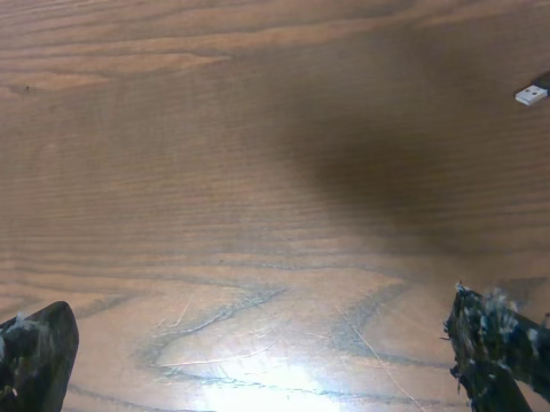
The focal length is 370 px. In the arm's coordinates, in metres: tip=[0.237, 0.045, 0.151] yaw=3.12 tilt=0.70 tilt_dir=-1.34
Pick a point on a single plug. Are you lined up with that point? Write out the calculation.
Single plug: at (533, 94)
Going straight down, the gripper lands at: (301, 315)
Error right in the image ~ 0.154 m
Error up in the image ~ 0.139 m
Image right, in the arm's axes = (cos(yaw), sin(yaw)) = (cos(3.12), sin(3.12)) = (-1.000, 0.022)
Image up, in the arm's axes = (-sin(yaw), cos(yaw)) = (-0.022, -1.000)
Move = error right * image right + error up * image up = 0.154 * (-1.000, 0.022) + 0.139 * (-0.022, -1.000) = (-0.157, -0.136) m
Goal = tip + move = (0.237, 0.045) + (-0.157, -0.136) = (0.080, -0.091) m
Length of the move = sqrt((-0.157)**2 + (-0.136)**2) = 0.208 m
Lined up (within 0.02 m)? 0.208 >= 0.02, so no
